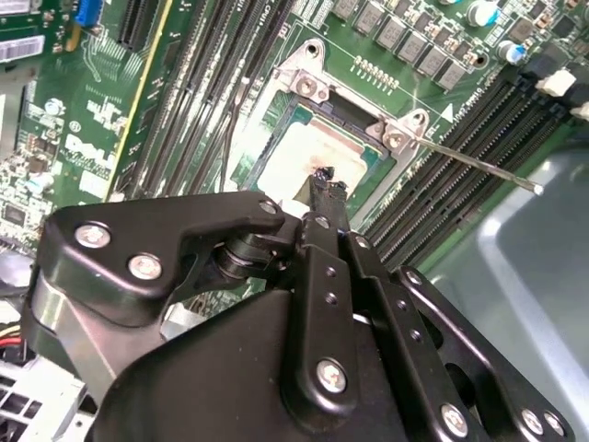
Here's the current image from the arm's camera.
The estimated depth of the spot at pixel (567, 296) from the camera is 5.4 inches.
The spot at pixel (567, 296) and the spot at pixel (486, 242) sit about 2.0 inches from each other.
From the look of it, the spot at pixel (486, 242) is 7.3 inches from the camera.
The camera's distance to the spot at pixel (84, 298) comes out to 2.6 inches.
The spot at pixel (302, 17) sits 5.7 inches from the camera.
In the comparison between the spot at pixel (415, 216) and the spot at pixel (70, 237), the closer to the camera is the spot at pixel (70, 237).
The z-distance from the camera to the spot at pixel (170, 288) is 2.8 inches.
The actual distance between the spot at pixel (84, 298) and the spot at pixel (70, 237) is close to 0.5 inches.
